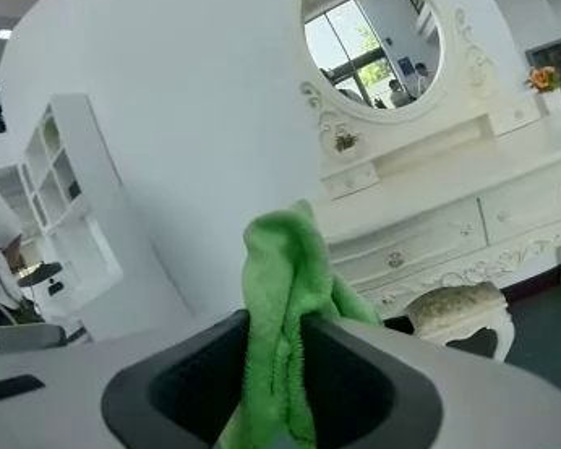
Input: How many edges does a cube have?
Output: 12 edges
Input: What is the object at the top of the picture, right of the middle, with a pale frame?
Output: It is an oval mirror.
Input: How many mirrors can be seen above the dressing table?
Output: There is one mirror.
Input: distance the point at (221, 183) and the cloth at (282, 321)
Output: Roughly 1050 mm.
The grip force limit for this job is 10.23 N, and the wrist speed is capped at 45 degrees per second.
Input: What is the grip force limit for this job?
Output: 10.23 N
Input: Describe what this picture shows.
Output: A gripper holds a green cloth above a pale surface, with a white dressing table, an oval mirror and white shelves in the tilted room behind it.
